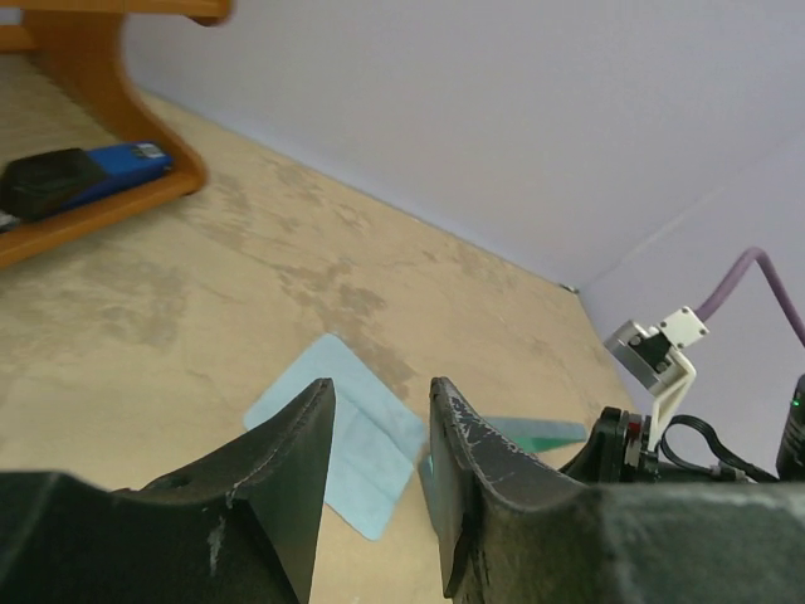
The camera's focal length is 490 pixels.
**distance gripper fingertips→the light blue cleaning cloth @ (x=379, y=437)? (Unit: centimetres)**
About 28.3 centimetres from the light blue cleaning cloth @ (x=379, y=437).

